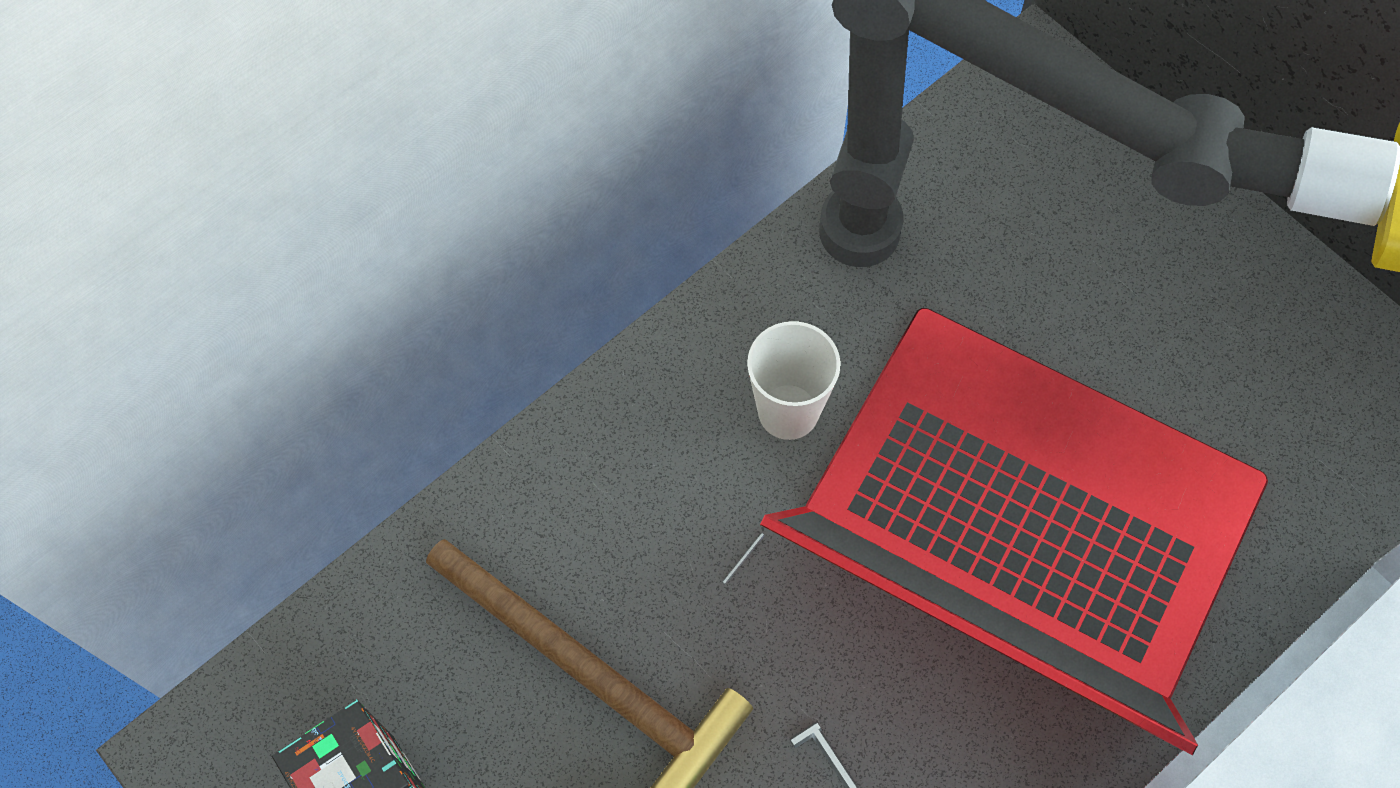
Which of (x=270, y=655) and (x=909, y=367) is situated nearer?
(x=270, y=655)

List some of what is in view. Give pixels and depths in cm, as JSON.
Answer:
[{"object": "laptop", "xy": [1033, 517], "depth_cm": 127.5}, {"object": "cup", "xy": [792, 377], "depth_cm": 132.3}]

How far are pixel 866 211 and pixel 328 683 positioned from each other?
59.4cm

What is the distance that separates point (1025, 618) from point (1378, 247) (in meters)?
0.390

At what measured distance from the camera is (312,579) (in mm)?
1274

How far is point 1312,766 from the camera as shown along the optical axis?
92.0 cm

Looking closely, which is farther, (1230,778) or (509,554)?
(509,554)

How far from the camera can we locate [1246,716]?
121.1cm

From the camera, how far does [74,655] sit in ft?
6.615

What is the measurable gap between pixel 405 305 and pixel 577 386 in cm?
29.3

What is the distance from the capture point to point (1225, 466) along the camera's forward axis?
1.293 metres

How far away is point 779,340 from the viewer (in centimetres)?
126.8

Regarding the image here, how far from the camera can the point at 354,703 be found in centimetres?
109.5

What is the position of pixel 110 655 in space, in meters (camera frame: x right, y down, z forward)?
(-0.629, 0.279, 1.644)

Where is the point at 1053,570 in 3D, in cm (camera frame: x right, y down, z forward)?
(28.9, 14.4, 125.8)

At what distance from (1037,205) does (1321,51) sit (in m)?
0.275

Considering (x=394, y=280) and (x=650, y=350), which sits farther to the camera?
(x=394, y=280)

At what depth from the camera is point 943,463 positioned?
129.6 centimetres
